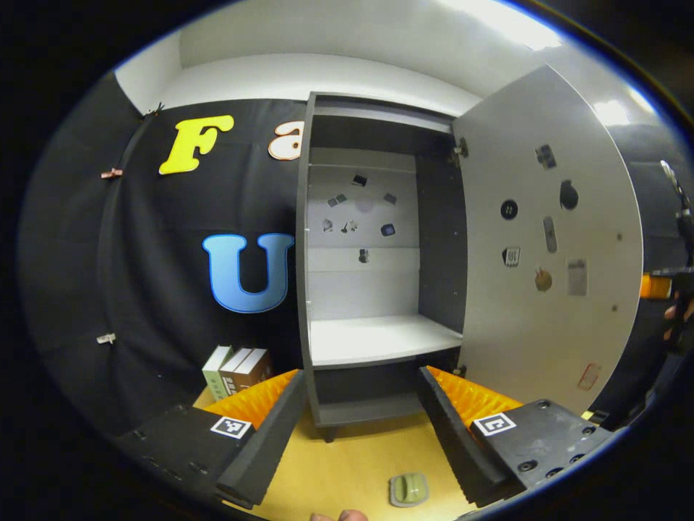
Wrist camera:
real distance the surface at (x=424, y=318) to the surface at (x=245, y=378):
54.5 centimeters
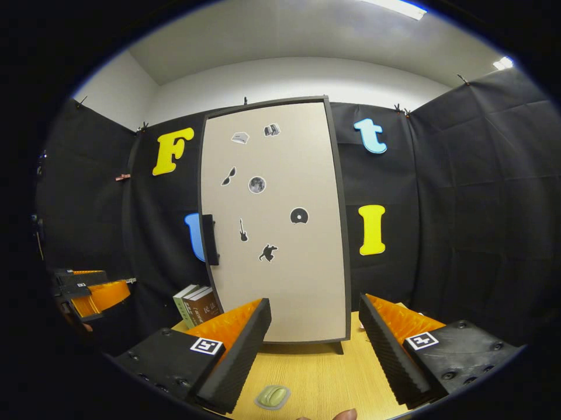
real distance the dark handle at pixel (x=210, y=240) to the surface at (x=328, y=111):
45.6 centimeters
